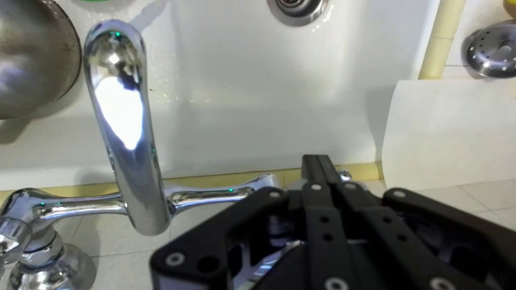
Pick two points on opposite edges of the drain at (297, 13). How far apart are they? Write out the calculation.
Actual size: about 8.7 cm
Opposite edges: (272, 13), (321, 13)
Size in the image = 321 - 272 = 49 px
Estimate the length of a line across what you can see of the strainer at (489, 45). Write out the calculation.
Actual size: about 6.3 cm
Opposite edges: (489, 26), (489, 77)
Size in the image = 77 - 26 = 51 px
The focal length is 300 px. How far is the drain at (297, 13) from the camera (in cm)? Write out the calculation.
Depth = focal length * actual size / size in the image = 300 * 8.7 / 49 = 53.3 cm
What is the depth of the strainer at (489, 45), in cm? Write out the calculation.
Depth = focal length * actual size / size in the image = 300 * 6.3 / 51 = 37.1 cm
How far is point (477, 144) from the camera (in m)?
0.453
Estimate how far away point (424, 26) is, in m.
0.398
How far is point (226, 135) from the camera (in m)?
0.476
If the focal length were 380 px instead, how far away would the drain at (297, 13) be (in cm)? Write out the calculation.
Depth = focal length * actual size / size in the image = 380 * 8.7 / 49 = 67.5 cm
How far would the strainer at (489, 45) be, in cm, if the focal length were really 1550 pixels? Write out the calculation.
Depth = focal length * actual size / size in the image = 1550 * 6.3 / 51 = 191.5 cm
